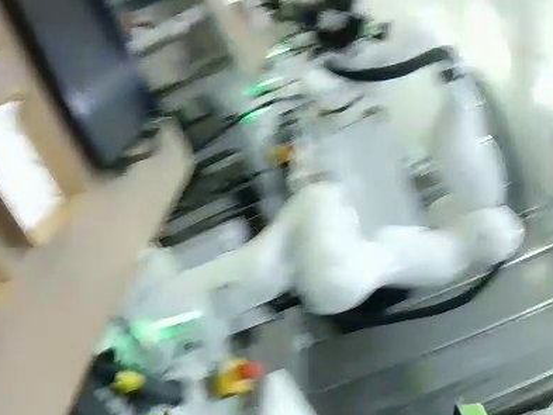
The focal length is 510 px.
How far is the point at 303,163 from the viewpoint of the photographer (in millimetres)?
2705

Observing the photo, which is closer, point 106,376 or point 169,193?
point 106,376

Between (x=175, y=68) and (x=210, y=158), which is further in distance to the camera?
(x=175, y=68)

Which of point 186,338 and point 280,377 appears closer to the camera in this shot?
point 186,338

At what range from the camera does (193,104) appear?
7.827 ft

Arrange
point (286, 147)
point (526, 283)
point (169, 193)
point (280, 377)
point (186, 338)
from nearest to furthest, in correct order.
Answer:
point (169, 193)
point (186, 338)
point (280, 377)
point (286, 147)
point (526, 283)

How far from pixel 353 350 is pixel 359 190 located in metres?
1.882

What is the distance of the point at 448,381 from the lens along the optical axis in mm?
3483

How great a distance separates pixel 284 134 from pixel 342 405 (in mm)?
2242

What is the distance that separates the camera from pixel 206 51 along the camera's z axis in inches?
122.83

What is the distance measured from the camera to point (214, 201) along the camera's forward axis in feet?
8.045

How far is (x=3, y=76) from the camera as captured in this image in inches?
20.46

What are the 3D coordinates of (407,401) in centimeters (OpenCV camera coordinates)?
(97.5, 145.3, 353.9)

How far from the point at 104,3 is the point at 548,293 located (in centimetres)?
371.4

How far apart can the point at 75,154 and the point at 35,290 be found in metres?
0.220

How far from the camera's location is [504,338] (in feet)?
11.339

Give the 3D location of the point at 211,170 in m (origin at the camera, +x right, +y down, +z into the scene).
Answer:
(-0.316, -0.180, 2.466)

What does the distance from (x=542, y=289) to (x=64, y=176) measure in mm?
3800

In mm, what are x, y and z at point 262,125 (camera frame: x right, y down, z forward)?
(-70, -391, 2421)

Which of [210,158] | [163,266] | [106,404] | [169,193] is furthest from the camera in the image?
[210,158]

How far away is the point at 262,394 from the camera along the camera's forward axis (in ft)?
3.746

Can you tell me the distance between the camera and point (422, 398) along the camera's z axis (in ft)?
11.480

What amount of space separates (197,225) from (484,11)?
112.57 inches
